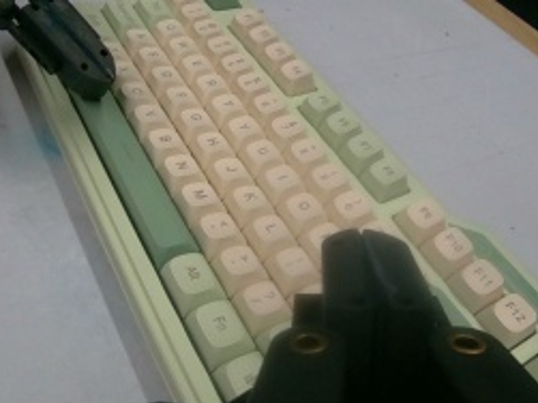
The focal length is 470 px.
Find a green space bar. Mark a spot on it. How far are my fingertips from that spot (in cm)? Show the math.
Where the fingertips would meet: pixel (359, 284), depth ~ 11.2 cm
Green space bar: pixel (161, 228), depth ~ 18.4 cm
Forward = object depth - fingertip depth = 18.4 - 11.2 = 7.2 cm
Right of the fingertips ~ -7.2 cm
Down from the fingertips ~ -1.8 cm
Total distance = sqrt(forward**2 + right**2 + down**2) = sqrt(7.2**2 + (-7.2)**2 + (-1.8)**2) = 10.3 cm
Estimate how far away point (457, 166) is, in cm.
29.9
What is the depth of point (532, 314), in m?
0.18
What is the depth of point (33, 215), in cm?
20.7
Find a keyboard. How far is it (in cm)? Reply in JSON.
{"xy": [230, 166], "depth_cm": 21.0}
